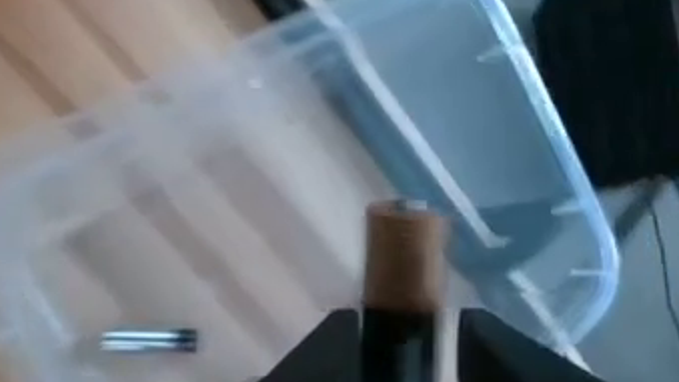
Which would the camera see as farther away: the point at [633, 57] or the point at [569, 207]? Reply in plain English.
The farther one is the point at [633, 57].
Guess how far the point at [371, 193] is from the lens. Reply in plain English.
It's about 43.9 cm away.
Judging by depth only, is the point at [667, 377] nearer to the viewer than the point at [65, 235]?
no
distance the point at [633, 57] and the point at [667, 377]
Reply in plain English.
Straight line: 97.4 cm.
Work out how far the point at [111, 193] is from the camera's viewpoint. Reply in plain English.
Its depth is about 36.2 cm.
